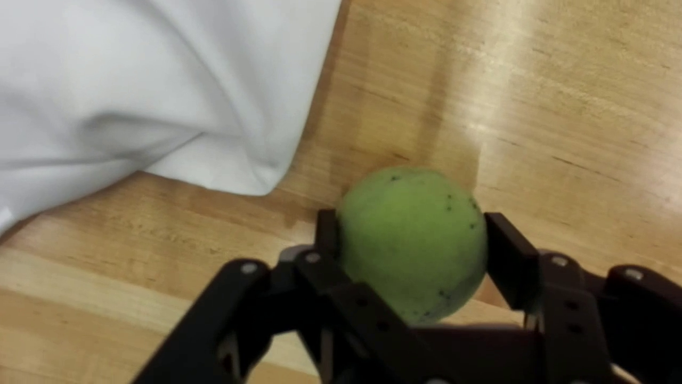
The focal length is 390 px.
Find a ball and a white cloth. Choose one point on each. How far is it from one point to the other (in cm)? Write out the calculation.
Ball: at (413, 239), depth ≈ 13.7 cm
White cloth: at (186, 80), depth ≈ 14.9 cm
Gap in the image plane ≈ 10.3 cm
Depth gap = 14.9 − 13.7 = 1.2 cm
Distance = √(gap in the image plane² + depth gap²) = √(10.3² + 1.2²) = 10.4 cm
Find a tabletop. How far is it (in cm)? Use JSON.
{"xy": [585, 106], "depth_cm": 17.8}
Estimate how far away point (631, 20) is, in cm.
16.6
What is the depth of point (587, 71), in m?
0.173
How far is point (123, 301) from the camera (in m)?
0.215
